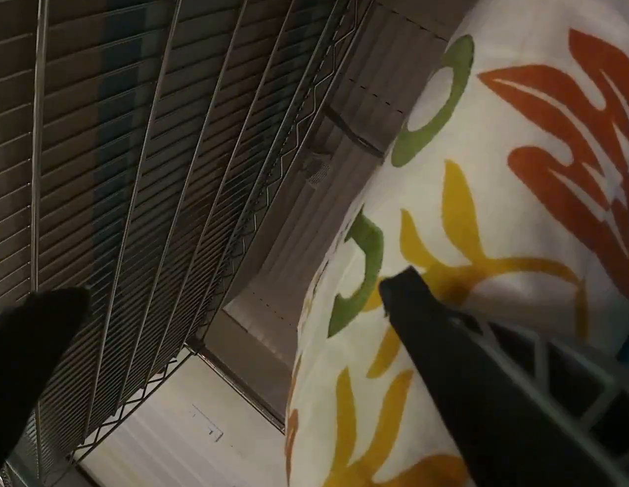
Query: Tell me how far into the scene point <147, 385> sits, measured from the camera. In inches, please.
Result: Roughly 37.0 inches.
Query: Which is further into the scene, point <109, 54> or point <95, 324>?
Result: Point <95, 324>.
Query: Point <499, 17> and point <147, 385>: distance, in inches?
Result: Roughly 37.3 inches.
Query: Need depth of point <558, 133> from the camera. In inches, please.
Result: Roughly 5.3 inches.
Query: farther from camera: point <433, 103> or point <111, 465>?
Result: Point <111, 465>.
